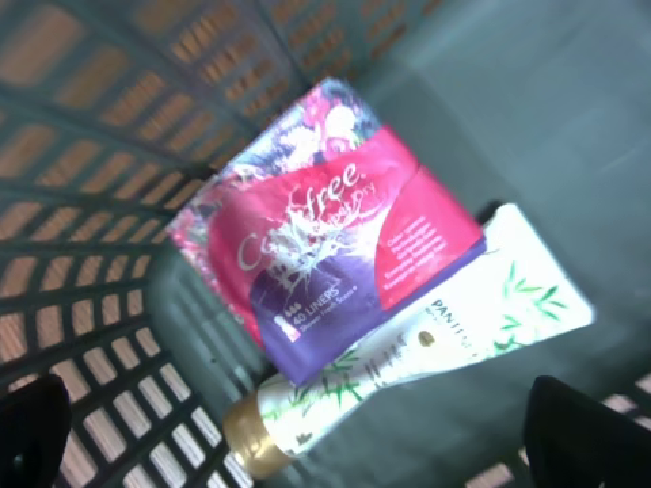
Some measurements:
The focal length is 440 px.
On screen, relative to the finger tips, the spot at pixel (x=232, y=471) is lower.
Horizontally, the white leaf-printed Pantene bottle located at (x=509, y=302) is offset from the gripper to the right.
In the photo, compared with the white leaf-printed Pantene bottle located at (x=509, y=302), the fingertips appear lower.
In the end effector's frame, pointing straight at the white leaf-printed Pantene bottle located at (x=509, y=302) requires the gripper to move down.
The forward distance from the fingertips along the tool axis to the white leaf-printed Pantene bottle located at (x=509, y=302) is 13 cm.
